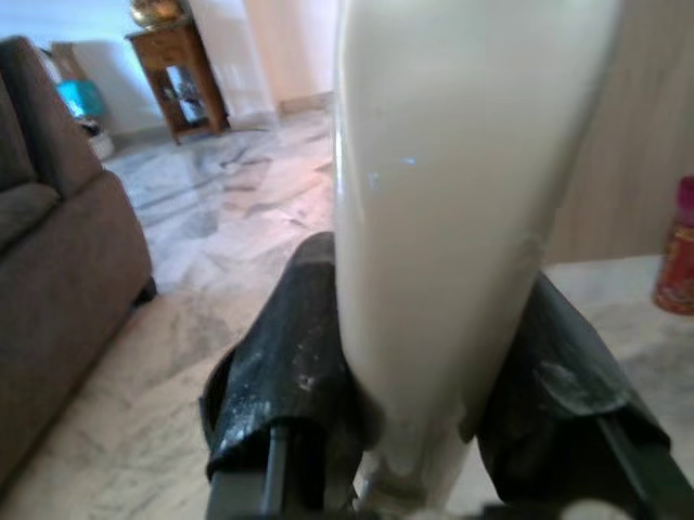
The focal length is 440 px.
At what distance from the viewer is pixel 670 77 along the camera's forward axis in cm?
89.7

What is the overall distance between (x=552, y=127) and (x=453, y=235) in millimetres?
23

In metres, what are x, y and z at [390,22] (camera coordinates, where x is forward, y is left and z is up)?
(0.068, -0.007, 0.036)

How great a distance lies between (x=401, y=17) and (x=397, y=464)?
7.3 cm

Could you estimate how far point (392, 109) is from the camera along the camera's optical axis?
0.072 metres

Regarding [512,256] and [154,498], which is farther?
[154,498]

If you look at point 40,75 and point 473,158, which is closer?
point 473,158

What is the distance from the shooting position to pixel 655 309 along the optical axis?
1.012m

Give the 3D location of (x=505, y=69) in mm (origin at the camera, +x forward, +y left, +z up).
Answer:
(66, -24, 28)

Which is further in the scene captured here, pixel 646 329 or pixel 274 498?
pixel 646 329

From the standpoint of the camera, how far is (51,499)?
942 millimetres

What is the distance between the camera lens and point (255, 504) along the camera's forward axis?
0.075 metres

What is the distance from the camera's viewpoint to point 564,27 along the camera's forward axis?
63mm

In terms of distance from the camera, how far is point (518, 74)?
0.066 m

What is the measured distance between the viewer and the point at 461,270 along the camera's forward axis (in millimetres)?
77

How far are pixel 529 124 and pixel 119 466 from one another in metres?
1.159

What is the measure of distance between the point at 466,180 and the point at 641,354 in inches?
42.25

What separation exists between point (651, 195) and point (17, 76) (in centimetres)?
150.1

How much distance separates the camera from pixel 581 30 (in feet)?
0.209

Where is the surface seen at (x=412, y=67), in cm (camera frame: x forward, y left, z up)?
(6.9, -1.0, 3.0)

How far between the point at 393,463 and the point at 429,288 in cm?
3.1
